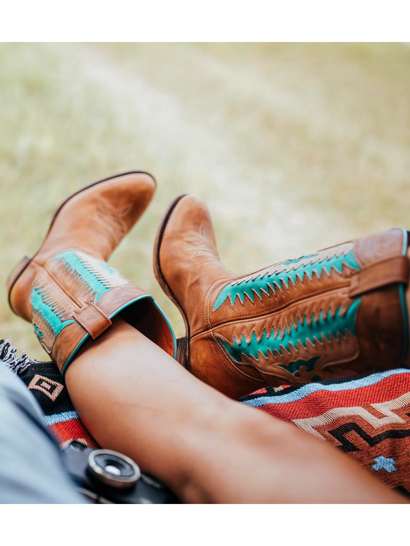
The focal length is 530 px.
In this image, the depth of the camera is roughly 455 mm.
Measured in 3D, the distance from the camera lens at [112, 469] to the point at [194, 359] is 259 mm.
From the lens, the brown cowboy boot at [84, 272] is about 705 mm away.
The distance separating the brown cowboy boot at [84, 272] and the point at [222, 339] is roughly 203 mm.
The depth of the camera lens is 470 mm.
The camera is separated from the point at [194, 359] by 714 mm.
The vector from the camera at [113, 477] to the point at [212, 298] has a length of 298 mm.
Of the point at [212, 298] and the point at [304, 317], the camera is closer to the point at [304, 317].
